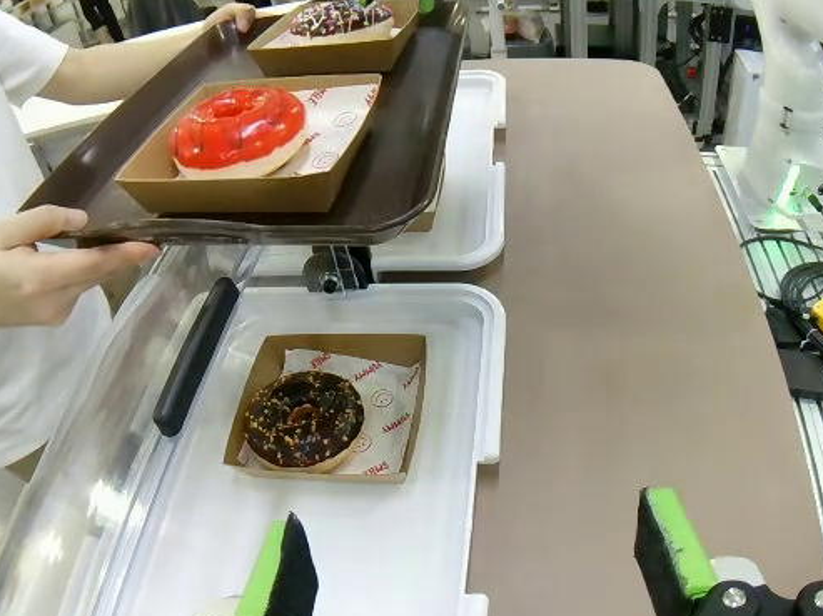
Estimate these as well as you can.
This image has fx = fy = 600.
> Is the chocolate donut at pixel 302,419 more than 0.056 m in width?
yep
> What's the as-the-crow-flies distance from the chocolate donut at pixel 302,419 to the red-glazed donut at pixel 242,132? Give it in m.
0.216 m
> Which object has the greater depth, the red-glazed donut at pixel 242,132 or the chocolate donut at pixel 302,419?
the chocolate donut
